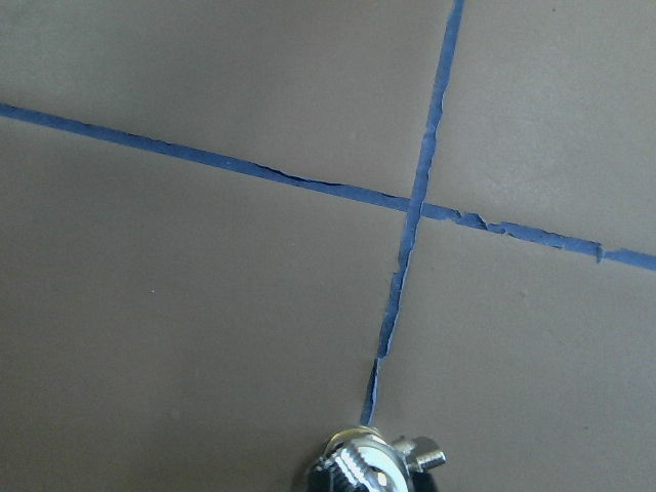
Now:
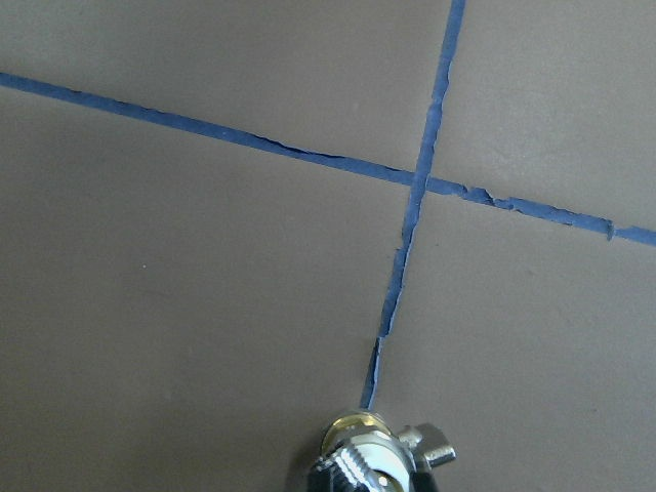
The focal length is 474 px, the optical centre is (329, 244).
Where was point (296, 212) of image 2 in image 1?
[297, 238]
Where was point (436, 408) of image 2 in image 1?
[432, 426]
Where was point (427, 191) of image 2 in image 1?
[423, 216]
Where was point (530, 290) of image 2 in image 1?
[522, 312]
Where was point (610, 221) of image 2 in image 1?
[599, 244]
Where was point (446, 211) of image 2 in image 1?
[440, 236]
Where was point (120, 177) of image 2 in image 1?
[130, 206]
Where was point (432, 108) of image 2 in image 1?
[426, 136]
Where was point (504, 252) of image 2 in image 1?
[497, 275]
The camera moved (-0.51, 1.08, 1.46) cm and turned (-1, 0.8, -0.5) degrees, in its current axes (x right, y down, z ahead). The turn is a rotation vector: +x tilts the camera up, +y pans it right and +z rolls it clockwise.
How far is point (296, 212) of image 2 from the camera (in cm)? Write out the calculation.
Match in image 1: (297, 238)
Lens distortion: small
Corrected for the turn = (297, 238) rotated by (1, -0.8, 0.5) degrees = (290, 229)
Parallax in y = 229 − 212 = 17 px
Pixels from centre = 229 − 244 = -15 px
Depth = (focal length × move down − pixels from centre × move ahead) ÷ parallax = (474 × 1.08 − (-15) × 1.46) ÷ 17 = (511.92 − (-21.9)) ÷ 17 = 533.82 ÷ 17 = 31.4 cm
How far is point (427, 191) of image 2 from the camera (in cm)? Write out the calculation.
Match in image 1: (423, 216)
Lens distortion: small
Corrected for the turn = (423, 216) rotated by (1, -0.8, 0.5) degrees = (417, 209)
Parallax in y = 209 − 191 = 18 px
Pixels from centre = 209 − 244 = -35 px
Depth = (focal length × move down − pixels from centre × move ahead) ÷ parallax = (474 × 1.08 − (-35) × 1.46) ÷ 18 = (511.92 − (-51.1)) ÷ 18 = 563.02 ÷ 18 = 31.3 cm
